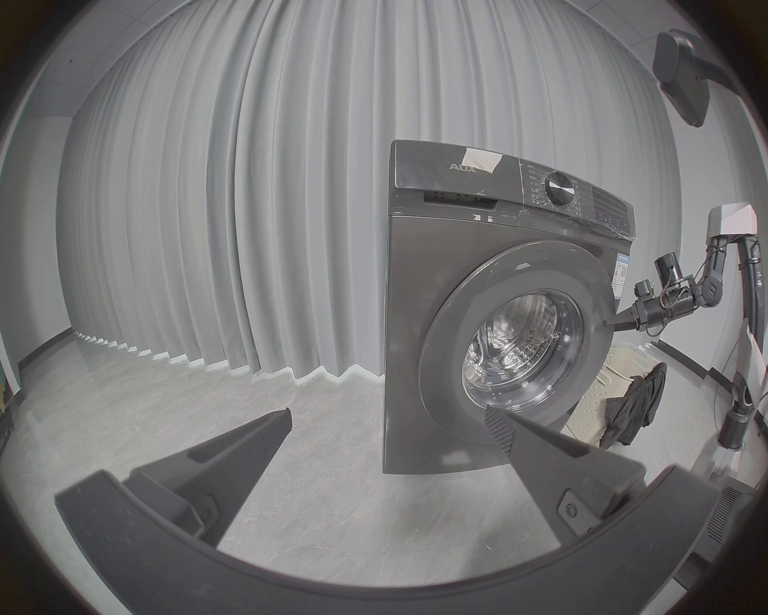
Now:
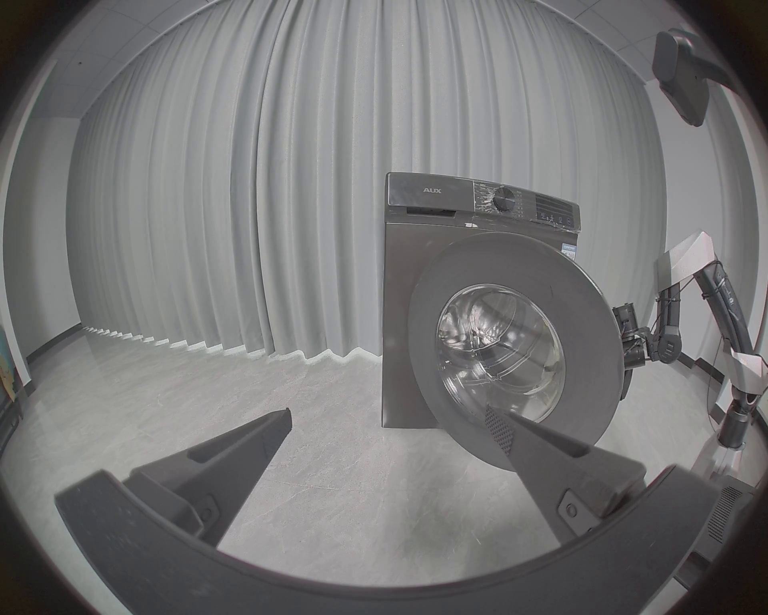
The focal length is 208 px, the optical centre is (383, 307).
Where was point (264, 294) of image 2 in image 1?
[246, 305]
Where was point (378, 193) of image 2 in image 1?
[379, 186]
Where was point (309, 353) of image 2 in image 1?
[298, 372]
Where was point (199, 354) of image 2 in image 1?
[180, 369]
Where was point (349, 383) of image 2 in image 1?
[344, 411]
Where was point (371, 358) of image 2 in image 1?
[370, 379]
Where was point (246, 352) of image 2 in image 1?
[229, 369]
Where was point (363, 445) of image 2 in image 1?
[360, 494]
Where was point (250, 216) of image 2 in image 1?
[227, 213]
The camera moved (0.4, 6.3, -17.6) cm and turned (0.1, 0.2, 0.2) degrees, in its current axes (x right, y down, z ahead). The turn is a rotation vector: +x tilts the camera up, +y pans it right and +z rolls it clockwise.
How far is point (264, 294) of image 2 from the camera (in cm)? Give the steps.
In image 1: (246, 305)
Lens distortion: too large to triangulate
Depth ≈ 103.6 cm
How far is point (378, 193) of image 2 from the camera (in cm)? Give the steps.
In image 1: (379, 186)
Lens distortion: too large to triangulate
Depth ≈ 90.9 cm
